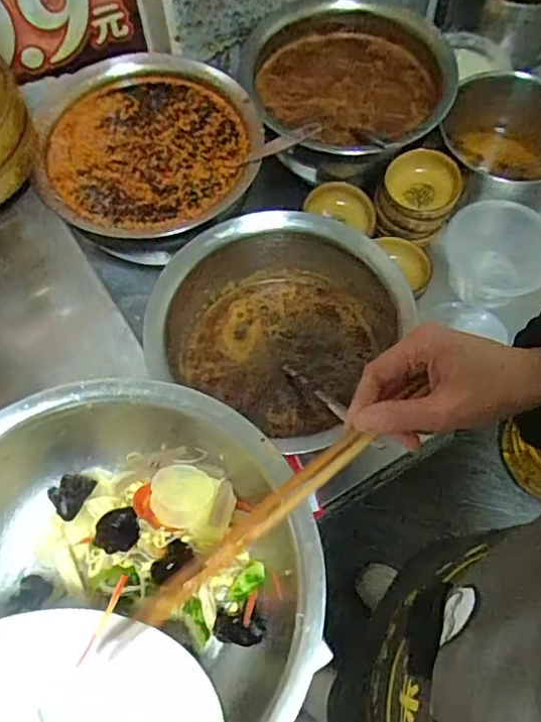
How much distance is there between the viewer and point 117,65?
82.3 cm

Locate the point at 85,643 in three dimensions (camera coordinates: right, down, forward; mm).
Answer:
(-133, 204, 419)

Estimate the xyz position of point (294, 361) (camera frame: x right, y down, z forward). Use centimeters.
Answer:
(3.1, 0.1, 73.4)

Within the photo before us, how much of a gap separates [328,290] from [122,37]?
441mm

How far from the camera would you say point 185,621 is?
20.15 inches

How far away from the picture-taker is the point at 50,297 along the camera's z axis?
2.196 feet

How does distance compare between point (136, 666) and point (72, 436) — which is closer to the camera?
point (136, 666)

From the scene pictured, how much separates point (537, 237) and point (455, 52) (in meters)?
0.358

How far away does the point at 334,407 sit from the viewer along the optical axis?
64.2 centimetres

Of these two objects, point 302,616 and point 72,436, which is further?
point 72,436

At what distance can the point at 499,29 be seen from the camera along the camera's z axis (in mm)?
935

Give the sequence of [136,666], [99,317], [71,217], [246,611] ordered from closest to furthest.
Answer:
[136,666] < [246,611] < [99,317] < [71,217]

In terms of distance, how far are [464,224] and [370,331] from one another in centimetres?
23.9

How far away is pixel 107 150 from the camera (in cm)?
78.3

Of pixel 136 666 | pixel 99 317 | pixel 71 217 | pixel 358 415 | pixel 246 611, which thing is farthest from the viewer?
pixel 71 217

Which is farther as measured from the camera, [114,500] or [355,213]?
[355,213]

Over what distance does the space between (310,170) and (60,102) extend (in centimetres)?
34.1

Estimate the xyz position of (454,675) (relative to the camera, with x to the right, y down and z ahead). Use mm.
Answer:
(89, 152, 272)

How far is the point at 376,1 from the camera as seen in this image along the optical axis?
0.931 m

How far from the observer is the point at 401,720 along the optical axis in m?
0.390

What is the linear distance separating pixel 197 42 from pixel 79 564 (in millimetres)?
694

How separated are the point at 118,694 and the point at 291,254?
0.520 metres

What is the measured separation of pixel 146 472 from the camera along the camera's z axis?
557 millimetres
